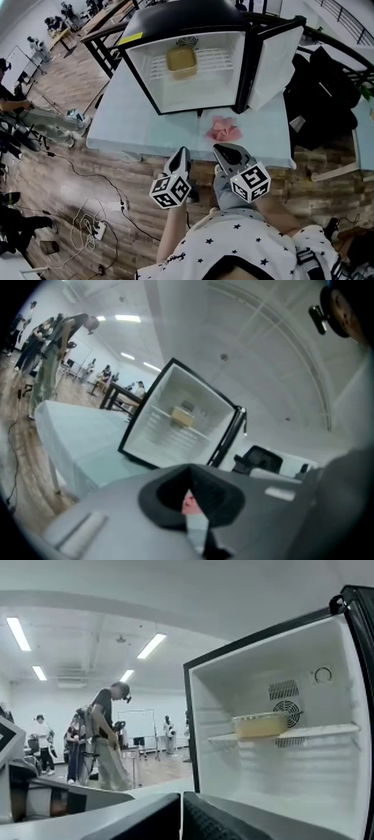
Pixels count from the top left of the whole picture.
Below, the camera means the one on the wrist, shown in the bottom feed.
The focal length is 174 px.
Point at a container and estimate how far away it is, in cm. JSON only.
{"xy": [262, 724], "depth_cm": 33.4}
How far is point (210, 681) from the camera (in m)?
0.503
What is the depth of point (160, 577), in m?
1.486
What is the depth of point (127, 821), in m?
0.070
